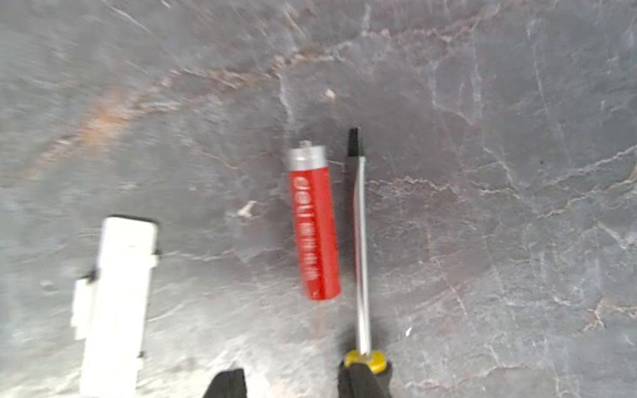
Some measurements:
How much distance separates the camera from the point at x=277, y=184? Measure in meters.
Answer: ~0.15 m
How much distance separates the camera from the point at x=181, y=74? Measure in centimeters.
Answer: ~14 cm
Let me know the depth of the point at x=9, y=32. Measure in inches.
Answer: ~5 in
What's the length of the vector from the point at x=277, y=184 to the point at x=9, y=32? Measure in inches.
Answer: ~4 in
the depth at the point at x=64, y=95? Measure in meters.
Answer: ~0.13 m
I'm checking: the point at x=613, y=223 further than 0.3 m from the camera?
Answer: no
